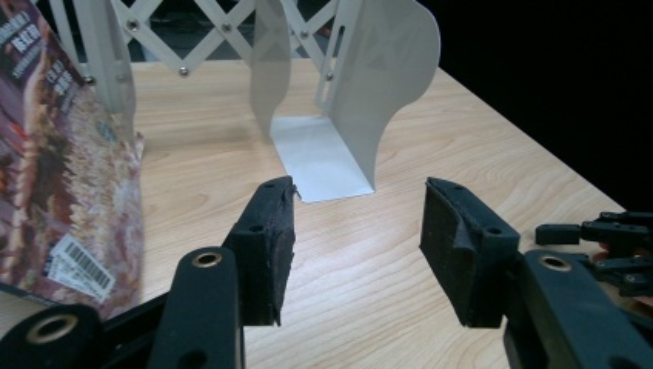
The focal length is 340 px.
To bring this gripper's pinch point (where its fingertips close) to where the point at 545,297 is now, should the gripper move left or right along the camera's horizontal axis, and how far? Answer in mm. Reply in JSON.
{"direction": "right", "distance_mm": 28}

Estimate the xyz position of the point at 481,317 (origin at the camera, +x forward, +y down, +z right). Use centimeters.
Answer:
(7.7, 3.1, 3.6)

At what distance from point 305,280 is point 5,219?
0.182 m

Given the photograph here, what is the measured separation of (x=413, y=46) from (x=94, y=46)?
0.255 m

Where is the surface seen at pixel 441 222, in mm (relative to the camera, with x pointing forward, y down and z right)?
(91, 10, 31)

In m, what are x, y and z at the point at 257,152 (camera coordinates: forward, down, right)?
(0.352, -0.034, -0.073)

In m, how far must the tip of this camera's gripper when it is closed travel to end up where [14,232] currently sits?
0.160

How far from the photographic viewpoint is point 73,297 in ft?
0.557

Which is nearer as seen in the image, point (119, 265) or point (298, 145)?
point (119, 265)

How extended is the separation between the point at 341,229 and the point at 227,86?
9.69 inches

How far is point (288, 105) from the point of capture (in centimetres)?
42.9

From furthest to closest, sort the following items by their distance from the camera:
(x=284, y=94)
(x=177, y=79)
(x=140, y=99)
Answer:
(x=177, y=79) → (x=140, y=99) → (x=284, y=94)

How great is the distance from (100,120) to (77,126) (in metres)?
0.035

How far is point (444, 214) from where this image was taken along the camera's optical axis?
0.293 ft

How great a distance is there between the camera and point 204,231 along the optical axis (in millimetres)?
271

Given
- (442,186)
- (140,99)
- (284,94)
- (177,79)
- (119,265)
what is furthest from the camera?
(177,79)

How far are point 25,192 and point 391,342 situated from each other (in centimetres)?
24.4

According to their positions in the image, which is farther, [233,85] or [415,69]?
[233,85]

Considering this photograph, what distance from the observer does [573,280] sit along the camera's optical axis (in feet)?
0.197

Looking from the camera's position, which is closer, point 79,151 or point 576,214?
point 79,151

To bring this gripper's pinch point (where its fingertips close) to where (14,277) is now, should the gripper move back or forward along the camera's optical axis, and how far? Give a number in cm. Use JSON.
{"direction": "forward", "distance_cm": 3.2}

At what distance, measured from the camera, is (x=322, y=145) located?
15.31 inches

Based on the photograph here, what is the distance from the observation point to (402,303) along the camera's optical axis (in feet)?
0.887

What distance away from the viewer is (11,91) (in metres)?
0.192

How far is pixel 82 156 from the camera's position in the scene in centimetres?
22.9

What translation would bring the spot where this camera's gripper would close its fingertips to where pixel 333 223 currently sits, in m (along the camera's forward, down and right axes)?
(0.198, 0.028, -0.004)
